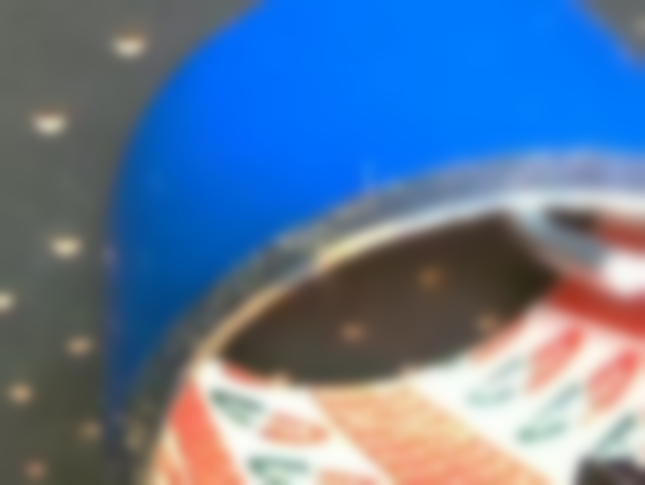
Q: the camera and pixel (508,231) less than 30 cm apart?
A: Yes
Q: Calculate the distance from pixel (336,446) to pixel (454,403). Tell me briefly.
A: A straight line from pixel (336,446) to pixel (454,403) would be 2.6 cm long.
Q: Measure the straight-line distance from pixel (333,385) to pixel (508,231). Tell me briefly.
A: The Euclidean distance from pixel (333,385) to pixel (508,231) measures 5.0 cm.
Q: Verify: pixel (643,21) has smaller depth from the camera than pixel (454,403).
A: Yes
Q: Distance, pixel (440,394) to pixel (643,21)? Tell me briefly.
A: Measured point to point, pixel (440,394) and pixel (643,21) are 8.4 cm apart.
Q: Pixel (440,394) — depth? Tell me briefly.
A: Along the camera's viewing axis, pixel (440,394) is 19.9 cm out.
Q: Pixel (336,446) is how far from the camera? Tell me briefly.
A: Relative to the camera, pixel (336,446) sits at a depth of 19.1 cm.
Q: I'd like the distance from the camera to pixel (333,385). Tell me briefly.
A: The z-distance from the camera to pixel (333,385) is 20.0 cm.
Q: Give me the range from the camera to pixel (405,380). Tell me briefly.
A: From the lens, pixel (405,380) is about 20.2 cm away.
